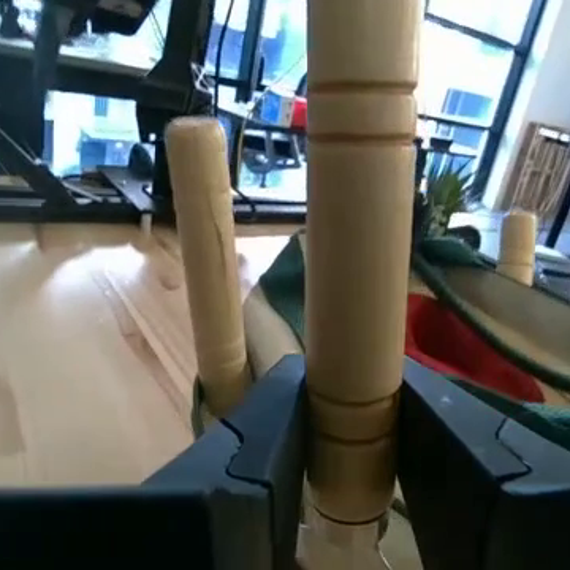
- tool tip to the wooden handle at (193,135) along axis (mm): 40
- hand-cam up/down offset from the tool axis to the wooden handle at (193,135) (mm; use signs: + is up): 45
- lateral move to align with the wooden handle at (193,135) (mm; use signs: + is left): 39
